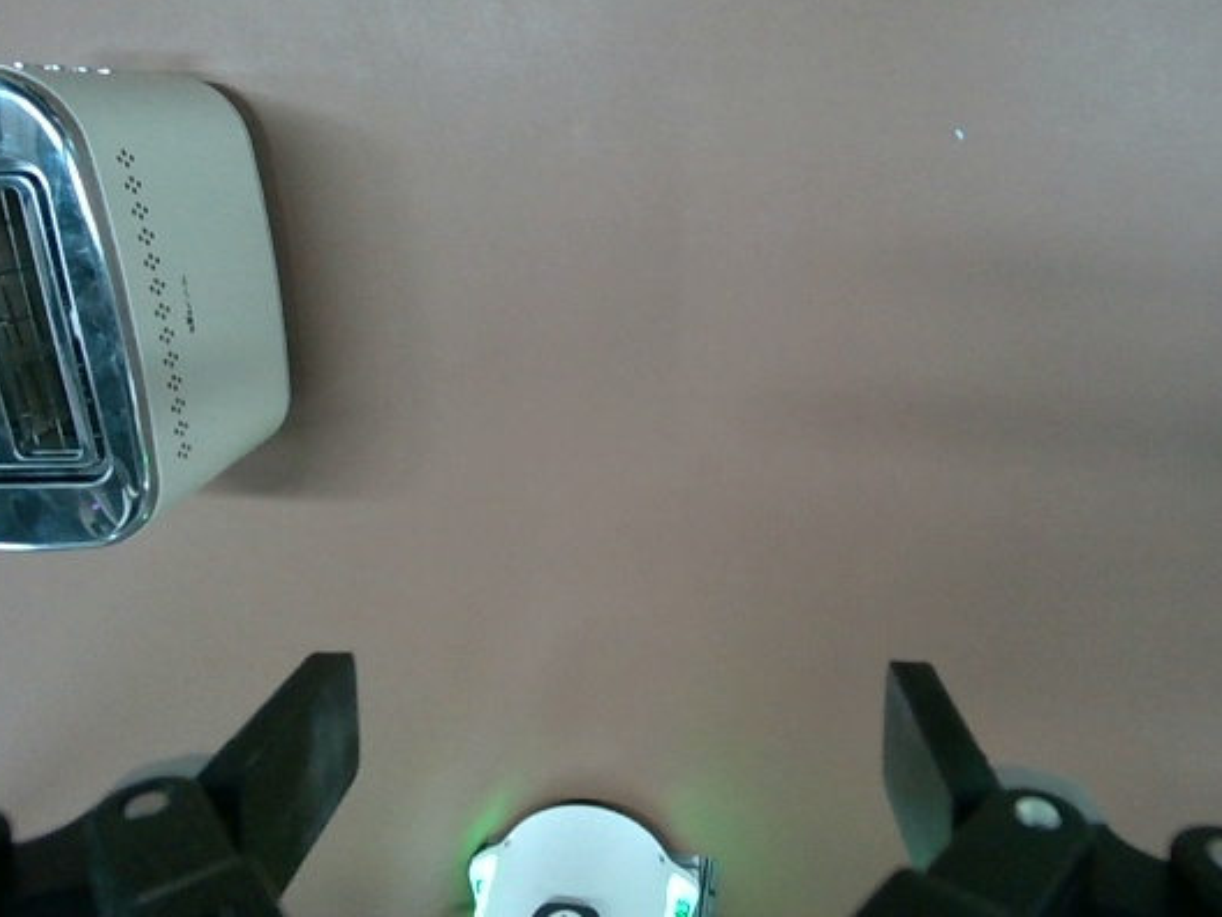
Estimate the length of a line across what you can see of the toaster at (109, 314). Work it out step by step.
Physical size ≈ 25.9 cm
Opposite edges: (109, 70), (109, 543)
Size in pixels = 543 - 70 = 473 px
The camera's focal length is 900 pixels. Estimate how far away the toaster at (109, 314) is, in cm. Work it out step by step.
Distance from the camera = focal length × physical size / size in pixels = 900 × 25.9 / 473 = 49.3 cm
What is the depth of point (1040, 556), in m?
0.637
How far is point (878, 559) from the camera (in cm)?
64.3
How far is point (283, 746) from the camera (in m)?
0.125
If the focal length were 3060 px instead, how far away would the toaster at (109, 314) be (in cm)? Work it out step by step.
Distance from the camera = focal length × physical size / size in pixels = 3060 × 25.9 / 473 = 167.6 cm
